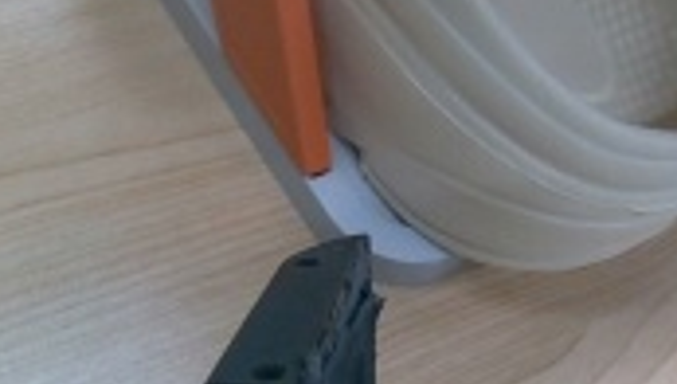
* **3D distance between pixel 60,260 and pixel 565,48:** 0.118 m
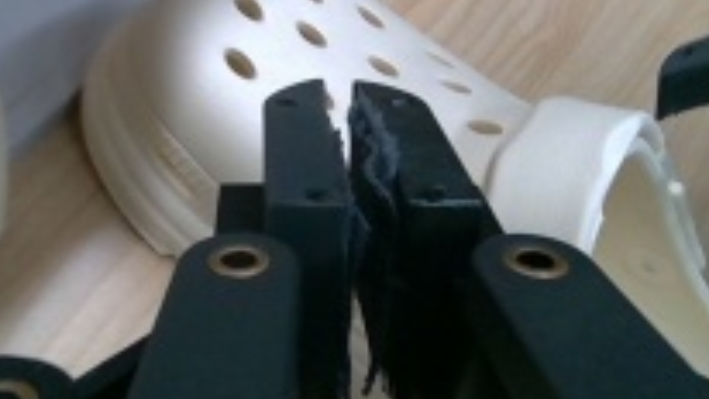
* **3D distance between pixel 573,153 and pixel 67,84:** 0.153 m
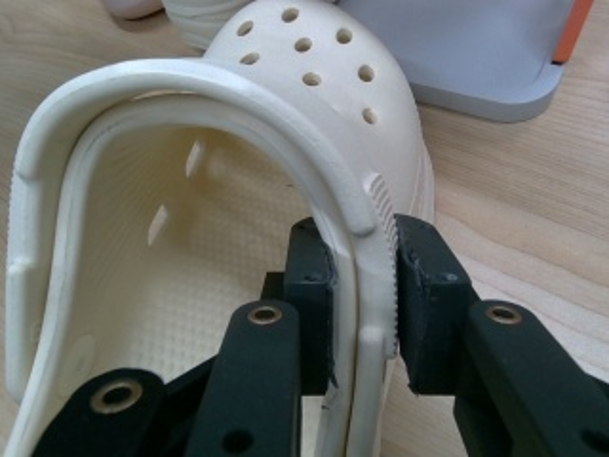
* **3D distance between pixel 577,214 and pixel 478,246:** 0.043 m
